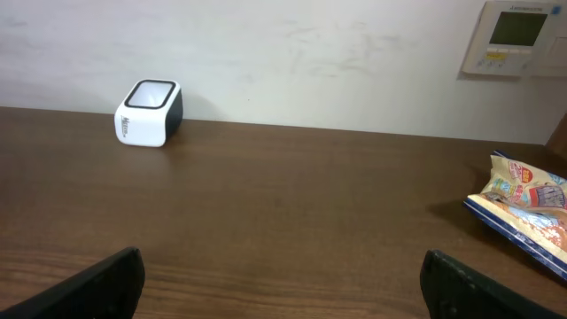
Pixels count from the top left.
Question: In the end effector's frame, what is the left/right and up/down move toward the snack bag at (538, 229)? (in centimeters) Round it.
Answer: Right: 27 centimeters; down: 13 centimeters

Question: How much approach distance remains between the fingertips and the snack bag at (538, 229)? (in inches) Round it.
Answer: 7 inches

